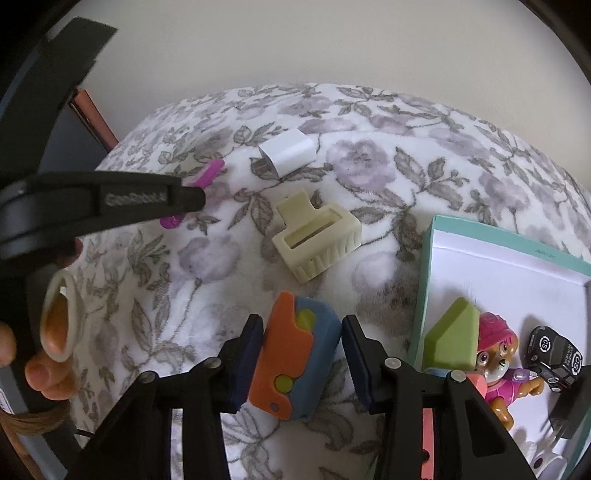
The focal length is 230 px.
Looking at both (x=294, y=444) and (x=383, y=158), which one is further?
(x=383, y=158)

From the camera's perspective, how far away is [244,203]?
19.8cm

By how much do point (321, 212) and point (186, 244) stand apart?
0.421 feet

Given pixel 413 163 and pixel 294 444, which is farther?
pixel 413 163

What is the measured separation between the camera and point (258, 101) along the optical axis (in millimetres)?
307

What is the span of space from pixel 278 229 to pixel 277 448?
0.525 ft

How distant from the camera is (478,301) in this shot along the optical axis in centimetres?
11.7

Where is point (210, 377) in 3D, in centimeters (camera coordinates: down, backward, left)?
(4.2, -6.8, 3.1)

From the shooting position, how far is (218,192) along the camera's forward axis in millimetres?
214

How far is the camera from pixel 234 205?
0.200 metres

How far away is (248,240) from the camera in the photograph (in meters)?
0.179

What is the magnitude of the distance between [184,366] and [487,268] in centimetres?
23.7

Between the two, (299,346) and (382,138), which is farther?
(382,138)

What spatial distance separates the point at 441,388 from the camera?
2.38 inches

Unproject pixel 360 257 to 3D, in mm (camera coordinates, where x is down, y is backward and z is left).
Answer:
(-2, -153, -42)

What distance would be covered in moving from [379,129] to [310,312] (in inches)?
8.46

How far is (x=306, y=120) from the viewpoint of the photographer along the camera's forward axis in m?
0.246

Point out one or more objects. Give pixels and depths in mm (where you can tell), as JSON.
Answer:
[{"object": "black toy car", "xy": [554, 355]}, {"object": "green block", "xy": [453, 340], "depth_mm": 80}, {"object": "orange-and-blue toy", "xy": [296, 355], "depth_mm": 106}, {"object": "white charger block", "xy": [288, 151], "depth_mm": 185}]
